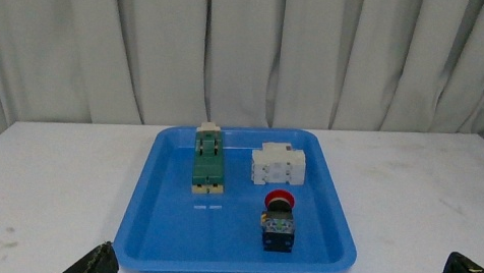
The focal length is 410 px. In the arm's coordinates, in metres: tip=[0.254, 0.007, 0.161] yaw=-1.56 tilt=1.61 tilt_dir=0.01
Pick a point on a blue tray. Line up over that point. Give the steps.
Blue tray: pixel (174, 230)
Spot straight below the gripper: below the picture
Gap right in the picture ≈ -0.079 m
Gap up in the picture ≈ 0.329 m
Picture right, in the arm's axes = (cos(yaw), sin(yaw)) = (cos(-1.56), sin(-1.56)) = (0.011, -1.000)
Picture up, in the arm's axes = (-sin(yaw), cos(yaw)) = (1.000, 0.011)
Move = gap right · picture right + gap up · picture up = -0.079 · (0.011, -1.000) + 0.329 · (1.000, 0.011) = (0.328, 0.083) m
Target = tip + move = (0.254, 0.007) + (0.328, 0.083) = (0.582, 0.090) m
Length of the move = √(0.328² + 0.083²) = 0.338 m
Lined up to begin with (within 0.02 m)? 0.338 ≥ 0.02, so no
